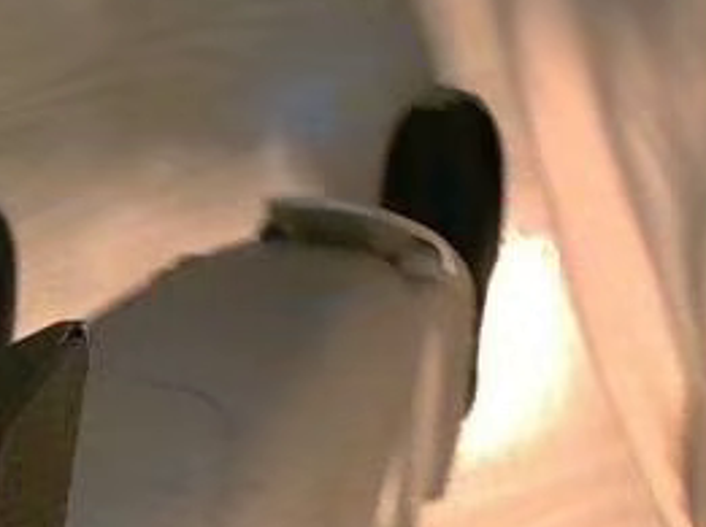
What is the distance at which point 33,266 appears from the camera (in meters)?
0.626

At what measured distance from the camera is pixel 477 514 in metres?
0.657

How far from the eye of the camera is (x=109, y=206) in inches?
24.31

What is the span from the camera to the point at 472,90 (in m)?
0.584

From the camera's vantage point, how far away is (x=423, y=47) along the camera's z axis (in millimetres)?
584
